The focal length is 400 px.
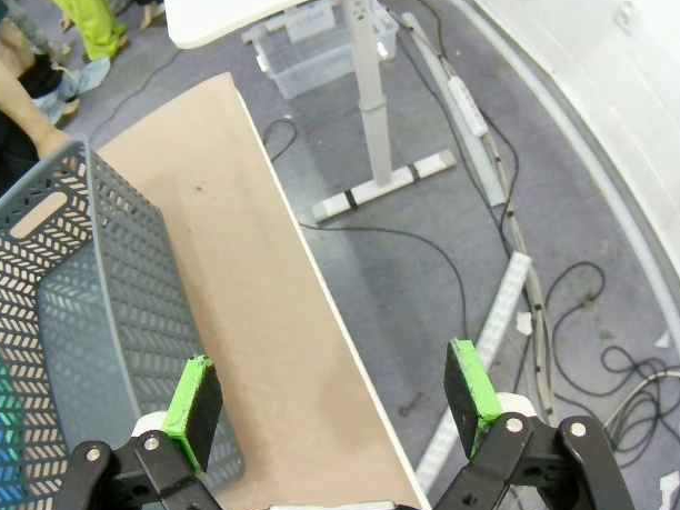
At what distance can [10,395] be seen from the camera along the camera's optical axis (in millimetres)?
284

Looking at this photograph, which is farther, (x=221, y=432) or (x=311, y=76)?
(x=311, y=76)

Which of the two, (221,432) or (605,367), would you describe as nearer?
(221,432)

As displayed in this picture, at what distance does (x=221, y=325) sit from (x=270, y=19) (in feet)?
5.410

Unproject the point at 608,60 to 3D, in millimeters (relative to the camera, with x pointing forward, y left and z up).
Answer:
(943, -815, 602)

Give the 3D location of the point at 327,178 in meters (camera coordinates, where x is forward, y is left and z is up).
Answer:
(1.389, 0.044, 0.265)

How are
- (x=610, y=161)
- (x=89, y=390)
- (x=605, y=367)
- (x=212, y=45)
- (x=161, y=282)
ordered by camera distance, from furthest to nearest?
(x=212, y=45) → (x=610, y=161) → (x=605, y=367) → (x=89, y=390) → (x=161, y=282)

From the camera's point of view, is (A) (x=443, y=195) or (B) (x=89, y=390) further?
(A) (x=443, y=195)

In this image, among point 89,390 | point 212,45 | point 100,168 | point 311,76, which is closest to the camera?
point 100,168

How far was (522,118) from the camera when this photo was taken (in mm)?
1327

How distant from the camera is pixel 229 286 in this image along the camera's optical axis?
341 millimetres

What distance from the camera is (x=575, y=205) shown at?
120.0 centimetres

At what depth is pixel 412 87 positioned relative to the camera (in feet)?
4.746

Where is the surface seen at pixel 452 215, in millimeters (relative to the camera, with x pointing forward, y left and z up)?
(1268, -362, 130)

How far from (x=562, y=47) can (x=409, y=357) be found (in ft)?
3.843

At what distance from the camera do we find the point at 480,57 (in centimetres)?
144.1

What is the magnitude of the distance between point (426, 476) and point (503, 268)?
67.4 centimetres

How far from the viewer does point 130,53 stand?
6.015 ft

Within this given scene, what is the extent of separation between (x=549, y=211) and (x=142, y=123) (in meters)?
1.210

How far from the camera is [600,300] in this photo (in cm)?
109.3

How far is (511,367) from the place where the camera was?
1.095 metres

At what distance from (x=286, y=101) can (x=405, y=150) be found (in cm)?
52.5

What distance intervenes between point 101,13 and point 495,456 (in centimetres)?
243.8
